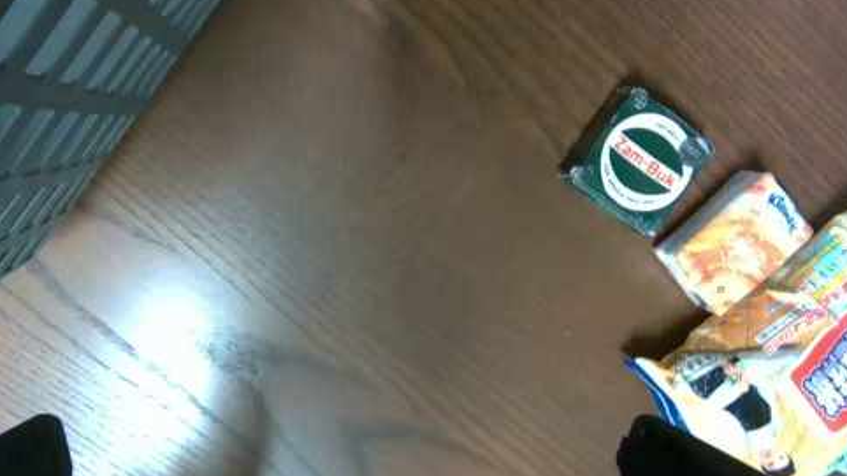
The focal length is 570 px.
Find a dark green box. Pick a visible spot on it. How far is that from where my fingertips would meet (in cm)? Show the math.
Where the fingertips would meet: at (334, 451), depth ~ 9.5 cm
Dark green box: at (635, 162), depth ~ 32.7 cm
Forward = object depth - fingertip depth = 32.7 - 9.5 = 23.2 cm
Right of the fingertips ~ 17.1 cm
Down from the fingertips ~ -8.4 cm
Distance = sqrt(forward**2 + right**2 + down**2) = sqrt(23.2**2 + 17.1**2 + (-8.4)**2) = 30.0 cm
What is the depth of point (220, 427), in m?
0.364
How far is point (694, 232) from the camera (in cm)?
33.3
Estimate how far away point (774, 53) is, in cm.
34.6
